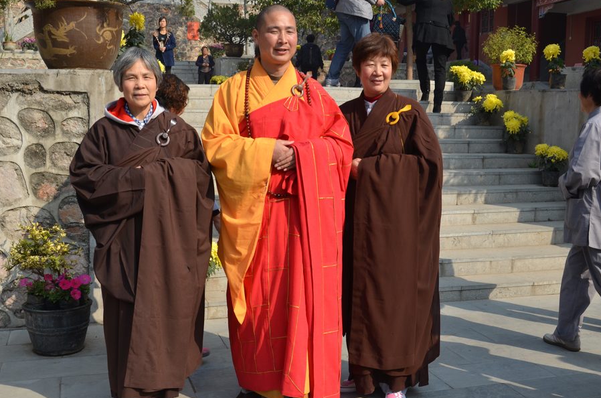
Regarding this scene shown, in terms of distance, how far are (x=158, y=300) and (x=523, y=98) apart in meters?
6.54

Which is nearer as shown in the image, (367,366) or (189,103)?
(367,366)

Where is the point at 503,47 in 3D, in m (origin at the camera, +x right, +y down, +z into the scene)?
(3.09, -2.31, 10.53)

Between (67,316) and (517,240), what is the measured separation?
4.16 m

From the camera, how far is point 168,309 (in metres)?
3.39

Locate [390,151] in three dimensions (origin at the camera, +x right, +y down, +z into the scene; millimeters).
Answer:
(470, -246, 3615)

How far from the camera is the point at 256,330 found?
3468 mm

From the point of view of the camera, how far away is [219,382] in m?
3.95

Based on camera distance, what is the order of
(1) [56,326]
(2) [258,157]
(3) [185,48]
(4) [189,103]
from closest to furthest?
(2) [258,157], (1) [56,326], (4) [189,103], (3) [185,48]

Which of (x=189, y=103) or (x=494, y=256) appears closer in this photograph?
(x=494, y=256)

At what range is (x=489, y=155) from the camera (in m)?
8.06

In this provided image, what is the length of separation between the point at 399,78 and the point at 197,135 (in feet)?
41.0

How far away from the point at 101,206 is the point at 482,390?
2.26 metres

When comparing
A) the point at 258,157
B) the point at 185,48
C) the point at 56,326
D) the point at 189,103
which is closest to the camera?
the point at 258,157

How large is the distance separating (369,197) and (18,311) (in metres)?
2.78

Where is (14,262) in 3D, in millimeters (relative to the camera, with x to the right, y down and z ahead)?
(-1810, 405, 4421)

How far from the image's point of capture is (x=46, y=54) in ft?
15.8

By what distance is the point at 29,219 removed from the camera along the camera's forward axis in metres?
4.82

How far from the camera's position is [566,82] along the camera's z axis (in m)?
8.47

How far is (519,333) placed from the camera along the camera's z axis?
4.83 meters

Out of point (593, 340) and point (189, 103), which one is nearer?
point (593, 340)

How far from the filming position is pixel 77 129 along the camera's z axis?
15.9 ft

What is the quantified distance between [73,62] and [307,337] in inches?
105
